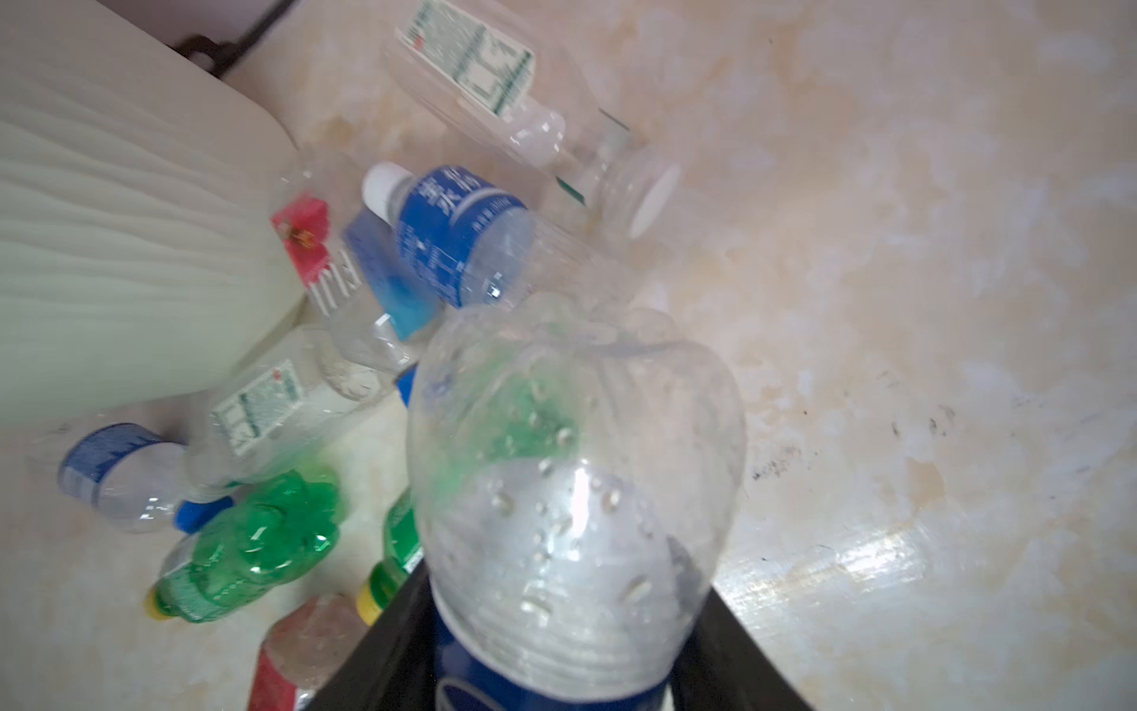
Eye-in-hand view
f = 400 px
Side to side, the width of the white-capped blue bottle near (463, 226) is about 2.2 in.
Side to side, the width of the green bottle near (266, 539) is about 2.3 in.
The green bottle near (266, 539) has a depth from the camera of 9.5 in.
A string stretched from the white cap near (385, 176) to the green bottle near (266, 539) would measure 8.4 in.
